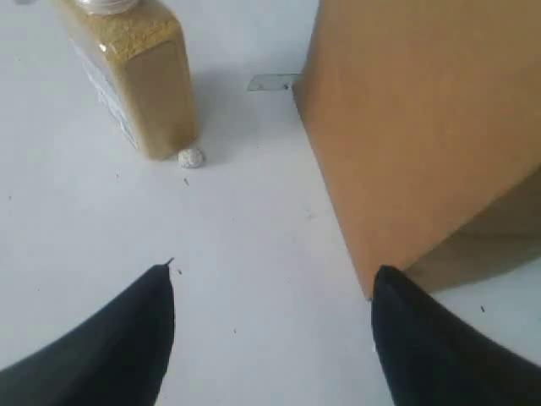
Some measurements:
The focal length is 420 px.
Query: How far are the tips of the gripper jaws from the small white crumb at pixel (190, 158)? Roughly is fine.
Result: Approximately 9 in.
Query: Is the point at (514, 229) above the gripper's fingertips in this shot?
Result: Yes.
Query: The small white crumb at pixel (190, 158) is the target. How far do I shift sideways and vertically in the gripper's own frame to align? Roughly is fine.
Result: Left: 3 in / down: 1 in.
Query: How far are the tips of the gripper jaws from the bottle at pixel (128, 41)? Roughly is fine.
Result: Approximately 7 in.
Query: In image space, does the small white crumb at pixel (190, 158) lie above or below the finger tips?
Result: Above.
